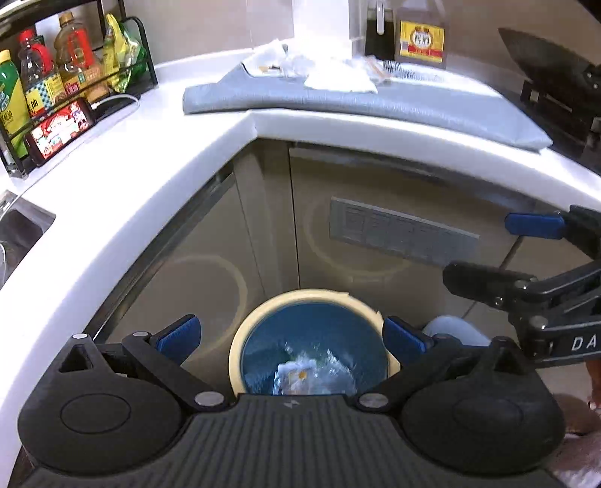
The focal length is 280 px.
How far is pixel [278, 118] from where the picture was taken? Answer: That's 31.6 cm.
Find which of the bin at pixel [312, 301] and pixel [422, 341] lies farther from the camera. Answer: That would be the bin at pixel [312, 301].
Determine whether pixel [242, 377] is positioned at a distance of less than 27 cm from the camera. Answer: No.
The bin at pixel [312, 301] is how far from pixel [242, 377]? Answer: They're about 19.5 cm apart.
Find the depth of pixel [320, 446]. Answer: Looks like 4.5 cm.
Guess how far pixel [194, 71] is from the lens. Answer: Its depth is about 52.6 cm.
